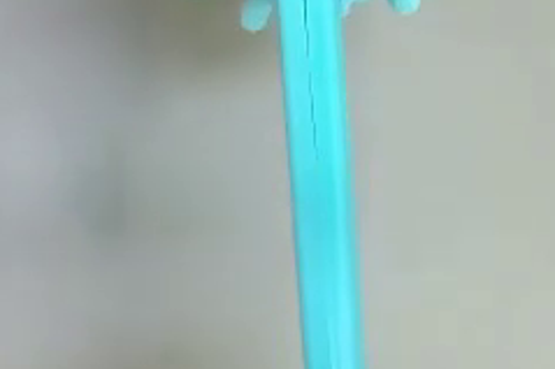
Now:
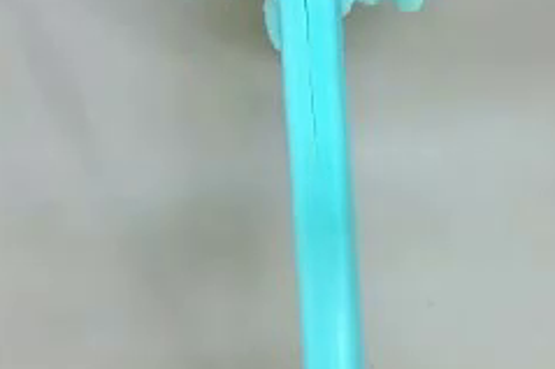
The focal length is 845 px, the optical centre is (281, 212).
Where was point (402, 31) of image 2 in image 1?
out of view
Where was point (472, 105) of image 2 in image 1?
out of view
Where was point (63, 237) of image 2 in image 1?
out of view
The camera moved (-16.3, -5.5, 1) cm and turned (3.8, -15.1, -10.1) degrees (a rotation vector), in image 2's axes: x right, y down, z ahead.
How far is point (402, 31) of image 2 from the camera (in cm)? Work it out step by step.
Match in image 1: out of view, so can't triangulate
Estimated depth ≈ 24.8 cm
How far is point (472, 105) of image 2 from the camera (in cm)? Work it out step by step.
Match in image 1: out of view, so can't triangulate
Estimated depth ≈ 24.8 cm
